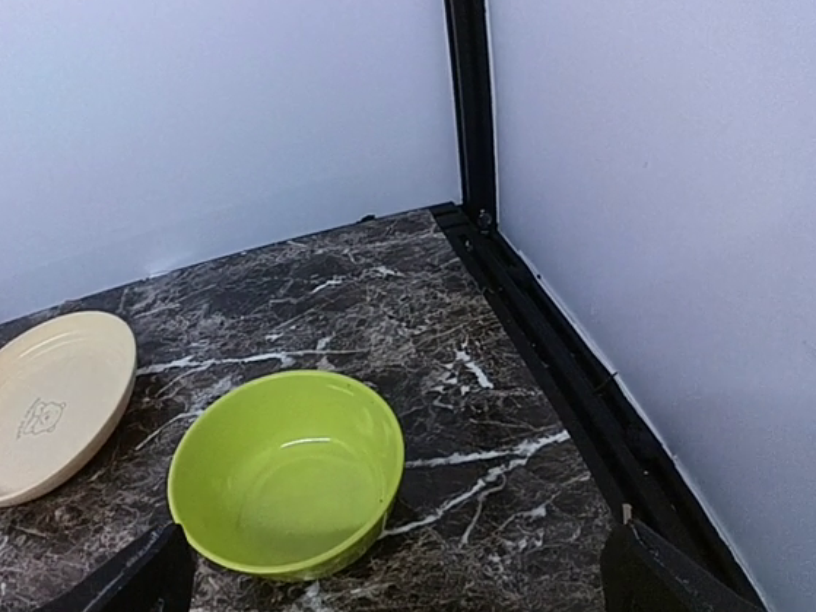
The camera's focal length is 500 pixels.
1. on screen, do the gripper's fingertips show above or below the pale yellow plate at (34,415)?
below
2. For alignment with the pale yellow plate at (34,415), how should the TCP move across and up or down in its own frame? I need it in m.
left 0.289 meters / down 0.131 meters
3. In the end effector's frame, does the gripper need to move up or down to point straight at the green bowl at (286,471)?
down
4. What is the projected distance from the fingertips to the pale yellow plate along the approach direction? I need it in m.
0.187 meters
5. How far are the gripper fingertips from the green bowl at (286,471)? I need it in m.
0.177 meters
